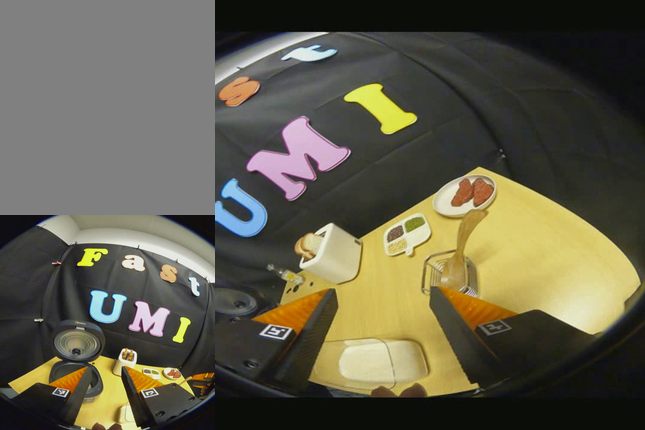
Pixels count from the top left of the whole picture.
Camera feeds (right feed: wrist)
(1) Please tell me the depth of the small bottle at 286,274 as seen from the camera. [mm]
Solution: Its depth is about 594 mm.
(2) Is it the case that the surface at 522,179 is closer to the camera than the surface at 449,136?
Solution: No
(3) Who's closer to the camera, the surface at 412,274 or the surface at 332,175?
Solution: Going with the surface at 412,274.
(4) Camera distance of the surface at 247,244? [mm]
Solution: Depth: 544 mm.
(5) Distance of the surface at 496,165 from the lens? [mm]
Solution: Estimated at 845 mm.
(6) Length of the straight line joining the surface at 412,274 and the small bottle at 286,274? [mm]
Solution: Estimated: 653 mm.
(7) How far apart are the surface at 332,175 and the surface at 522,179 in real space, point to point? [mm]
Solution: The distance is about 916 mm.
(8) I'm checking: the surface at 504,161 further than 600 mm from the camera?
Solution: Yes
